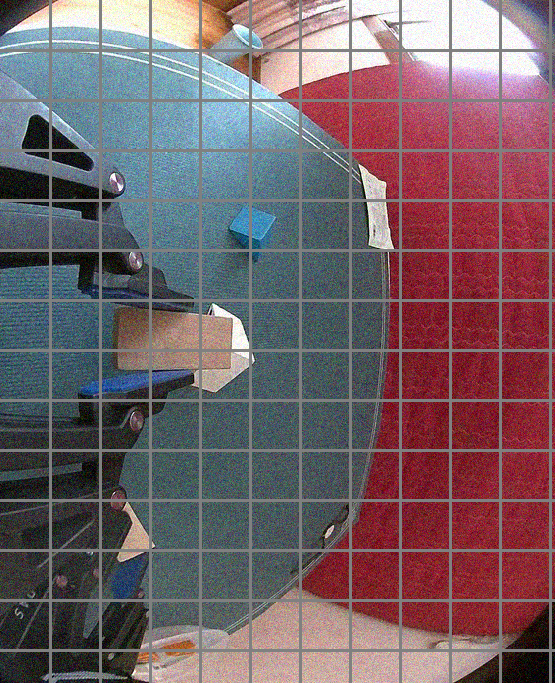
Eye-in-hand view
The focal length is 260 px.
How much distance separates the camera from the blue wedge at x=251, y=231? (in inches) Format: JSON {"estimate_in": 7.2}
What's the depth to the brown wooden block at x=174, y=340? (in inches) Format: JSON {"estimate_in": 4.6}
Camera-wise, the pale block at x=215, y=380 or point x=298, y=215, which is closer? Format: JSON {"estimate": "pale block at x=215, y=380"}
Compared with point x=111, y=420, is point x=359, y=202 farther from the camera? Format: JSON {"estimate": true}
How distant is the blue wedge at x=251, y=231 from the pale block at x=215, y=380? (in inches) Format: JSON {"estimate_in": 4.4}
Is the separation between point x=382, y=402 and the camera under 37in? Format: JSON {"estimate": true}
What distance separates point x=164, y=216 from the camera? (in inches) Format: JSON {"estimate_in": 5.8}
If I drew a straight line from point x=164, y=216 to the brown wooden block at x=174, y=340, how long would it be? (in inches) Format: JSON {"estimate_in": 3.4}
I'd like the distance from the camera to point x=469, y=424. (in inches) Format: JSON {"estimate_in": 14.4}
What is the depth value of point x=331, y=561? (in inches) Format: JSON {"estimate_in": 22.6}
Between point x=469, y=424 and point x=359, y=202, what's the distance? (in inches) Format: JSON {"estimate_in": 17.9}
